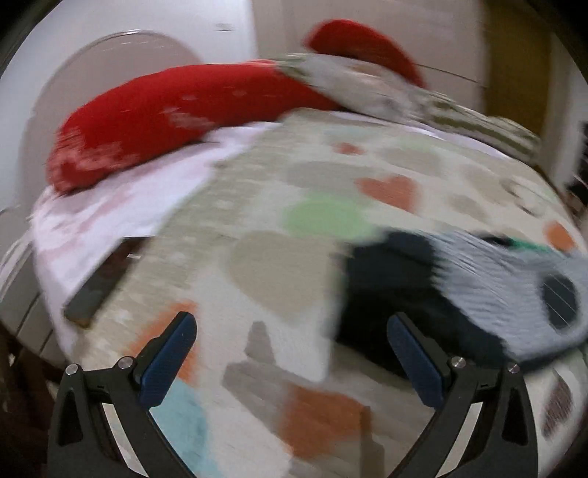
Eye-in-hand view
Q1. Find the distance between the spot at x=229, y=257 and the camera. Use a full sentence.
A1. The camera sees the spot at x=229, y=257 at a depth of 0.227 metres.

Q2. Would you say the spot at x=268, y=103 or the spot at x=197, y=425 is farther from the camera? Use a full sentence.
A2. Checking the spot at x=268, y=103 against the spot at x=197, y=425, the farther from the camera turns out to be the spot at x=268, y=103.

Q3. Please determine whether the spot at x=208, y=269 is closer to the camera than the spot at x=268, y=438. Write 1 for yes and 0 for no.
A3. 0

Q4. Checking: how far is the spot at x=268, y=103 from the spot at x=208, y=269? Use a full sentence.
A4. The spot at x=268, y=103 and the spot at x=208, y=269 are 0.499 metres apart.

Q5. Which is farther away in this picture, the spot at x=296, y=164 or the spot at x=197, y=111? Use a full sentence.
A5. In this photo, of the spot at x=296, y=164 and the spot at x=197, y=111, the more distant one is the spot at x=197, y=111.

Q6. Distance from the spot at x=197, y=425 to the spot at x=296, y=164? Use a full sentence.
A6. Taking depth into account, the spot at x=296, y=164 and the spot at x=197, y=425 are 0.359 metres apart.

